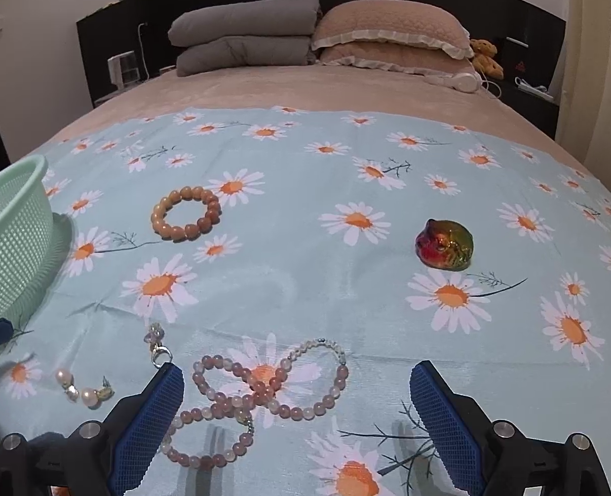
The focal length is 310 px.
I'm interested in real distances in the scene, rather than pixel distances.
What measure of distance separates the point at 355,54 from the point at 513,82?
0.86 metres

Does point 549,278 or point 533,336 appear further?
point 549,278

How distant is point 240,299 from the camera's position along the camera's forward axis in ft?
0.63

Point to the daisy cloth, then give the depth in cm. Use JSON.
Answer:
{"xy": [345, 172], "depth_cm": 31.7}

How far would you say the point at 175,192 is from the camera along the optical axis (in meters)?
0.28

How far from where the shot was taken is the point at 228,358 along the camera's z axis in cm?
16.2

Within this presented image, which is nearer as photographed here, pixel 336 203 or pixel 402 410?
pixel 402 410

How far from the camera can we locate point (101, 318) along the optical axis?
6.96 inches

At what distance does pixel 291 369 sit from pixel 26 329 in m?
0.21

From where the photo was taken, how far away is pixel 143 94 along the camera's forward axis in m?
0.88

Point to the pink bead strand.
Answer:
(264, 395)

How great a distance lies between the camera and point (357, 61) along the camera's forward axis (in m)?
1.10

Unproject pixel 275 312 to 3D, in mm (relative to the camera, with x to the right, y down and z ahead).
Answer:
(-18, 39, 185)

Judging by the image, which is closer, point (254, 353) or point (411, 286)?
point (254, 353)

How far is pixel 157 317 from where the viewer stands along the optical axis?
180 millimetres

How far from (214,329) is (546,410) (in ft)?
0.69

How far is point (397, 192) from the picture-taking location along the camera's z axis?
290 millimetres

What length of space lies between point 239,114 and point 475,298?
0.47m

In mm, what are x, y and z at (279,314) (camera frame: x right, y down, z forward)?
(-16, 40, 184)
